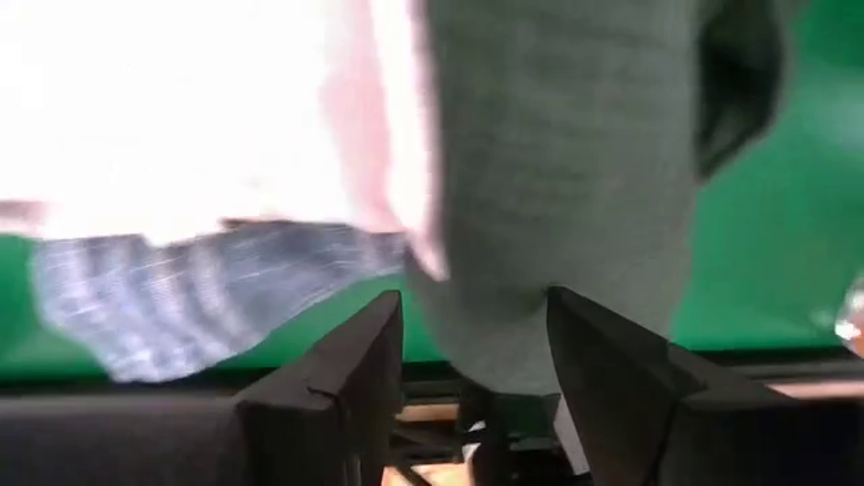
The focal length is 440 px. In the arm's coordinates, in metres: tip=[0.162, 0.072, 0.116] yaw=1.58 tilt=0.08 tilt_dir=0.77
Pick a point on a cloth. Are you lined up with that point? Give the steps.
Cloth: at (166, 309)
Going straight down, the gripper lands at: (437, 182)
Offset right in the image: about -0.116 m
Offset up in the image: about -0.037 m
Image right, in the arm's axes = (cos(yaw), sin(yaw)) = (cos(1.58), sin(1.58)) = (-0.009, 1.000)
Image up, in the arm's axes = (-sin(yaw), cos(yaw)) = (-1.000, -0.009)
Move = offset right * image right + offset up * image up = -0.116 * (-0.009, 1.000) + (-0.037) * (-1.000, -0.009) = (0.038, -0.116) m
New position = tip + move = (0.162, 0.072) + (0.038, -0.116) = (0.200, -0.044) m
Length of the move = sqrt(0.038^2 + (-0.116)^2) = 0.122 m
Lined up (within 0.02 m)? 0.122 >= 0.02, so no
